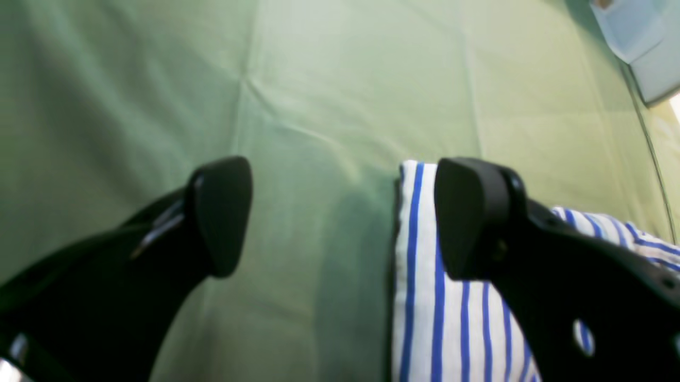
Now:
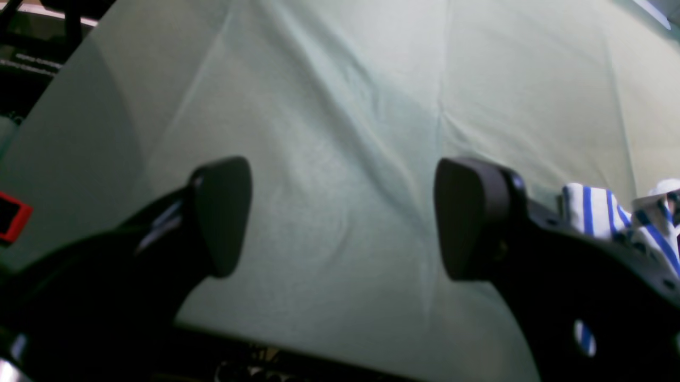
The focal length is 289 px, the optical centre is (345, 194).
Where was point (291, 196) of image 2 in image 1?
out of view
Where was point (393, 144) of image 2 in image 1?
[156, 117]
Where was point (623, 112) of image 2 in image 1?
[473, 81]
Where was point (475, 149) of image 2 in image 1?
[287, 124]
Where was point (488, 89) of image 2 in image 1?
[314, 49]
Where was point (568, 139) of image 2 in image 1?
[411, 110]
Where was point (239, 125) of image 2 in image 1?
out of view
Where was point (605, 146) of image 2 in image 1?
[452, 117]
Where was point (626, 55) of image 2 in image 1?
[478, 23]
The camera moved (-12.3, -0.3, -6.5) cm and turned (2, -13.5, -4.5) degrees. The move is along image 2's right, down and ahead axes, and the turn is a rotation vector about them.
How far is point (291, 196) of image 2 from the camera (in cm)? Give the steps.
In image 1: out of view, so can't triangulate
Depth by eye ≈ 24.6 cm
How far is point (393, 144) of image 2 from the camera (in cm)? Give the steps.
In image 1: (156, 117)
Lens distortion: small
Corrected for the turn = (156, 117) rotated by (-2, 13.5, 4.5) degrees = (248, 125)
Parallax in x = 248 − 393 = -145 px
Pixels from centre = 248 − 345 = -97 px
Depth = (focal length × move right − pixels from centre × move ahead) / parallax = (289 × (-12.3) − (-97) × (-6.5)) / (-145) = (-3554.7 − 630.5) / (-145) = -4185.2 / (-145) = 28.9 cm
